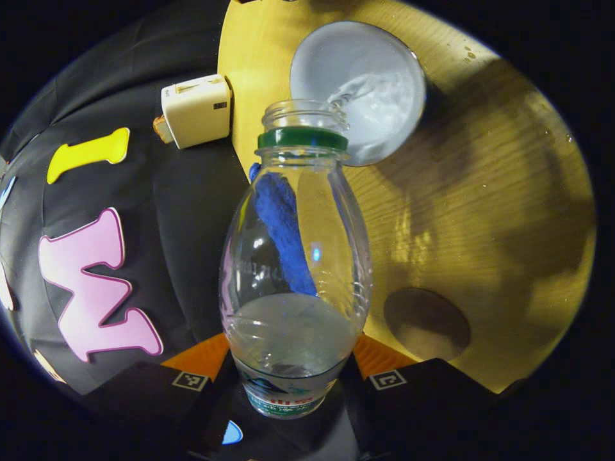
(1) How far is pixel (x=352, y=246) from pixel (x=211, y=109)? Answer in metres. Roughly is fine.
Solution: 0.47 m
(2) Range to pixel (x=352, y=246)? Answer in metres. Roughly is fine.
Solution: 0.07 m
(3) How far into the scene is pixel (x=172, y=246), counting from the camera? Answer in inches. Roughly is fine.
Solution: 13 in
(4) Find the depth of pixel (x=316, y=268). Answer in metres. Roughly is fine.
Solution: 0.06 m
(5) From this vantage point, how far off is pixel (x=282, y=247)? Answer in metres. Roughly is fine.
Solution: 0.06 m
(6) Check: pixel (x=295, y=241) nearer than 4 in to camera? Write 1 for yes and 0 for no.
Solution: 1
